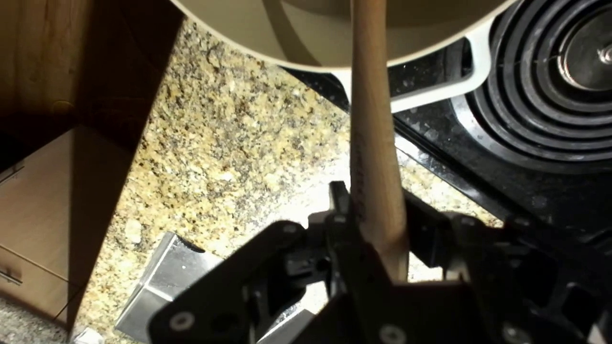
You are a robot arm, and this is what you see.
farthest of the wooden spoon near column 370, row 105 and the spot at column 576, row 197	the spot at column 576, row 197
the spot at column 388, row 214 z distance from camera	13.9 cm
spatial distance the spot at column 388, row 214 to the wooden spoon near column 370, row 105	4.7 cm
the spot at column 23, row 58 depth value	147.9 cm
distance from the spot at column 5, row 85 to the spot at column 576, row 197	208.4 cm
